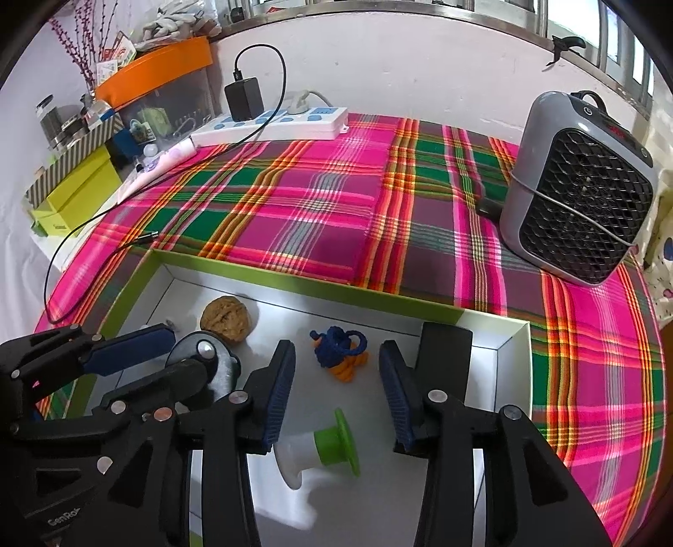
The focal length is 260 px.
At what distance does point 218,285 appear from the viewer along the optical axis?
16.1 cm

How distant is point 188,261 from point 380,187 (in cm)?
17.2

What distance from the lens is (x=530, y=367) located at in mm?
88

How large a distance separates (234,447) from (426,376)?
3.30 inches

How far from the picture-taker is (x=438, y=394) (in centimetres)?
7.8

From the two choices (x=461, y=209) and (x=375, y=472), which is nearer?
(x=375, y=472)

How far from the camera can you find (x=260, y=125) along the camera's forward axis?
0.984 ft

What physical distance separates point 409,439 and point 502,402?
73 mm

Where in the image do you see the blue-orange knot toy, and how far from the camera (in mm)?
[340,355], 123 mm

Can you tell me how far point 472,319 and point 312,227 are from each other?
13.5 cm

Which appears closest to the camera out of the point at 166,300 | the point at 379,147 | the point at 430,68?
the point at 166,300

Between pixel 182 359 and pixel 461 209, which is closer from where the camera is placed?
pixel 182 359

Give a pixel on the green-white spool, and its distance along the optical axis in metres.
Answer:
[326, 442], 0.090 metres

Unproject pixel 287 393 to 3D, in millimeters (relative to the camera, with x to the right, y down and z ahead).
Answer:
(-19, 45, 97)

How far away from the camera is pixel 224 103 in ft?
1.53

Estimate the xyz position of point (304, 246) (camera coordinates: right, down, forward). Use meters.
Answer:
(-0.022, -0.026, 0.186)

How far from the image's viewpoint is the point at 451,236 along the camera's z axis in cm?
18.4

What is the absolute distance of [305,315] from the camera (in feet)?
0.49

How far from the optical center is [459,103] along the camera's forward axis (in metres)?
0.34
